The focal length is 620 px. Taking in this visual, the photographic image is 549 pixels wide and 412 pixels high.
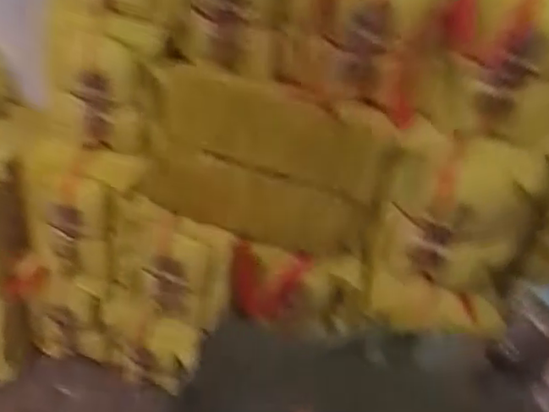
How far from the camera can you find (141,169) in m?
1.266

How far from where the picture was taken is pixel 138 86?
117.9cm

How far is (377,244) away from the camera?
1.076m

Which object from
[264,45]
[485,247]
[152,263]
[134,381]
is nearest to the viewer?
[485,247]

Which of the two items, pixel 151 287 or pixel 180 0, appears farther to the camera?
pixel 151 287

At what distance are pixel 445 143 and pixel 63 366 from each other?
1.017 metres

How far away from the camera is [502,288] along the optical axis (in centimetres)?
108.3

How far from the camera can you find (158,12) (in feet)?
3.715

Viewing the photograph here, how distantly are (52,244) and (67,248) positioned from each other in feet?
0.116

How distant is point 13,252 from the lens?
135.2 cm

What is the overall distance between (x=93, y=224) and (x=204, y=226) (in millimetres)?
262

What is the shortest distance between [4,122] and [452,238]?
1.364m

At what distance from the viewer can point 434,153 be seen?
37.10 inches

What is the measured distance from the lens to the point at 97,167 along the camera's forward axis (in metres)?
1.302

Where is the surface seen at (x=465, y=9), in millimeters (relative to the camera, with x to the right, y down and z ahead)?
(290, -298, 970)

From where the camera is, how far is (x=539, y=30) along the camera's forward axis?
957mm

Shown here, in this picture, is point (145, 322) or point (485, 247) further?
point (145, 322)

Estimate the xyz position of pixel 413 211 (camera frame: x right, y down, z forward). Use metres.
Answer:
(0.225, 0.009, 1.016)

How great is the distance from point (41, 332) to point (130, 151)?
1.679 feet

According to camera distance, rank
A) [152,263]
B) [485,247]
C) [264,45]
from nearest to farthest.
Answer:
[485,247], [264,45], [152,263]

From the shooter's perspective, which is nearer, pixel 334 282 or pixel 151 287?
pixel 334 282

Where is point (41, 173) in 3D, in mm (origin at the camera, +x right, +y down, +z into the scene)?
(-486, -68, 1286)

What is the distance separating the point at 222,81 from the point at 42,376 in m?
0.835
